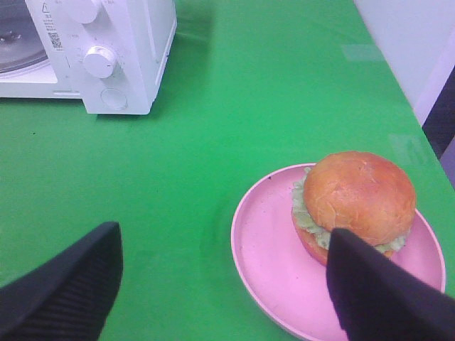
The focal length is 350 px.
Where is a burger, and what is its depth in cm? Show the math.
Position in the image: (358, 196)
Endpoints: (292, 213), (416, 198)
Apparent size = √((416 − 292)² + (213 − 198)²) = 125 px
True size ≈ 11.1 cm
Depth = focal length × true size / apparent size = 350 × 11.1 / 125 = 31.1 cm
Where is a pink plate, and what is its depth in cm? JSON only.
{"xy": [270, 256], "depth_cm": 37.0}
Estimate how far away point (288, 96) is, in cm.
56.0
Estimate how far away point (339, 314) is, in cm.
11.2
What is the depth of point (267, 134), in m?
0.50
